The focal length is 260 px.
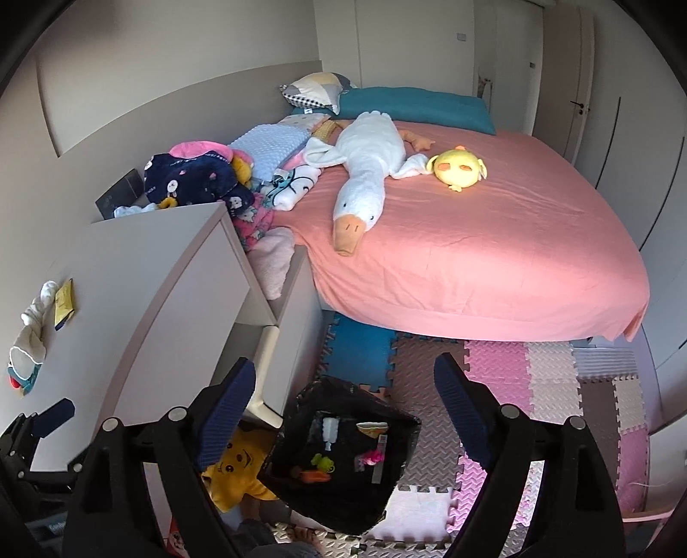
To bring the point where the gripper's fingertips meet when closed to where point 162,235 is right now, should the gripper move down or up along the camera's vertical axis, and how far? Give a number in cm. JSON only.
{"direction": "up", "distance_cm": 11.6}

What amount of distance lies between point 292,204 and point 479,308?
2.277 feet

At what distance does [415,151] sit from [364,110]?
0.674 m

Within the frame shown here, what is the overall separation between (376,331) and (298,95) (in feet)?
4.970

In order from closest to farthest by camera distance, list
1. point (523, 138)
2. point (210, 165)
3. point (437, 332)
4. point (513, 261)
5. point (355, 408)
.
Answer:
point (210, 165) → point (513, 261) → point (355, 408) → point (437, 332) → point (523, 138)

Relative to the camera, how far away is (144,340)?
8.78 inches

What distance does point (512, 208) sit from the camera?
0.772 m

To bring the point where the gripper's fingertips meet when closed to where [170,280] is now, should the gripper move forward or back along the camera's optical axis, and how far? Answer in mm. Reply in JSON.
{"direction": "forward", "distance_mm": 132}

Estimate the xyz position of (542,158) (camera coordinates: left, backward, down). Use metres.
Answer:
(-1.209, -1.118, -0.803)

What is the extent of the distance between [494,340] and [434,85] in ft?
8.420

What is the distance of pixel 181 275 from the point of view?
28.2 cm

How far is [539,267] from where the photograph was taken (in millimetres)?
646

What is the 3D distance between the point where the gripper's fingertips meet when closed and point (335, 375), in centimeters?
86.3

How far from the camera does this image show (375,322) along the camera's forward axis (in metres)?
0.945

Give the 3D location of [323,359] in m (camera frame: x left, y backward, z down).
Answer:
(0.078, -0.986, 0.265)

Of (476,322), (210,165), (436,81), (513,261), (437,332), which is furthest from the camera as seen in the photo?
(436,81)

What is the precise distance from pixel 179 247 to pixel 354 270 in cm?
54.8

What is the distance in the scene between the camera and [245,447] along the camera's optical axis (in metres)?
0.698

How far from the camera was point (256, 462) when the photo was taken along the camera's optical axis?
0.681 m

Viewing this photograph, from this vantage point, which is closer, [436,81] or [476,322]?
[476,322]

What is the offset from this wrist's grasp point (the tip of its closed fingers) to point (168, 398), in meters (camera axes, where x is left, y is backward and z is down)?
(0.221, -0.127, 0.101)

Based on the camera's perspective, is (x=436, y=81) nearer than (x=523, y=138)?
No

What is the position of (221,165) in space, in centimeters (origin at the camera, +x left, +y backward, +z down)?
(30.0, -54.4, -30.4)

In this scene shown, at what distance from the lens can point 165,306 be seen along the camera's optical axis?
10.07 inches

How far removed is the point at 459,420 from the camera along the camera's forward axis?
0.082 m

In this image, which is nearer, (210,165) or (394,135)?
(210,165)

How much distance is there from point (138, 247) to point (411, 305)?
0.772 meters
